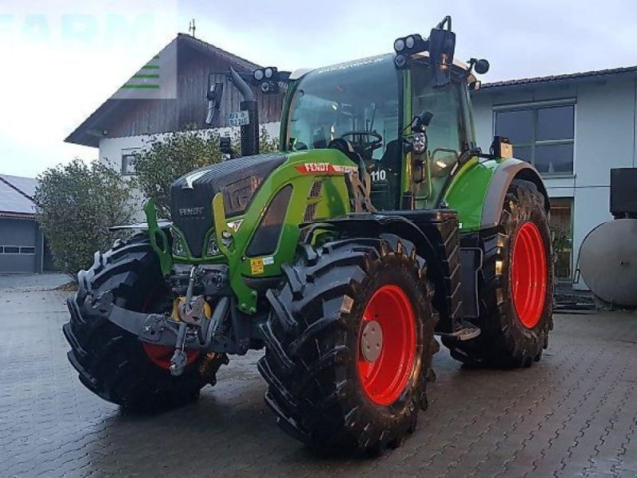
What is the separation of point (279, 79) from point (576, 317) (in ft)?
23.3

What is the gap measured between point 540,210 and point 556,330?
11.0ft

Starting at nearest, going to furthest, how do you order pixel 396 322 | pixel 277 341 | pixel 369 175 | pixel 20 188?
pixel 277 341, pixel 396 322, pixel 369 175, pixel 20 188

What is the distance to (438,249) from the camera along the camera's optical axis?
15.5 ft

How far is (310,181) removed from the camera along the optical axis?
4.50 metres

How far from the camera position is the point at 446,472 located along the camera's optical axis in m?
3.67

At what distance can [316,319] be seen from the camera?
11.9ft

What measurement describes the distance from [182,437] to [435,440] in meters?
1.58

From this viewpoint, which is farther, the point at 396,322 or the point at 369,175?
the point at 369,175

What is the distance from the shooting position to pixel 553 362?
663 cm

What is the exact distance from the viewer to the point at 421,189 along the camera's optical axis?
545 cm

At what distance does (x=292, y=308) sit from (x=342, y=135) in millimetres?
2159

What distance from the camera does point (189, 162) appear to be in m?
15.8

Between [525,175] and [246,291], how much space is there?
143 inches

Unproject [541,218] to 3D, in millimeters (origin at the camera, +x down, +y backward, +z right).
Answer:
(-191, -6508, 2095)

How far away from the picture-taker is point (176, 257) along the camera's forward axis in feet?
14.7

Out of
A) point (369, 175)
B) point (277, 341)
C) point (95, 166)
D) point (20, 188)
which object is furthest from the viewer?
point (20, 188)

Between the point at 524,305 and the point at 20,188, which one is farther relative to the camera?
the point at 20,188

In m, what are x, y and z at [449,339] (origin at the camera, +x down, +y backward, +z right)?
(0.85, -5.83, 1.11)

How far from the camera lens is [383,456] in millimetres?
3900

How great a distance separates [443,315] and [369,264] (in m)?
1.23

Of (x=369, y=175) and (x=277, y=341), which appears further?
(x=369, y=175)

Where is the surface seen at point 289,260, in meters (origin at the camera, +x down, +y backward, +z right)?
(0.14, -4.32, -0.18)
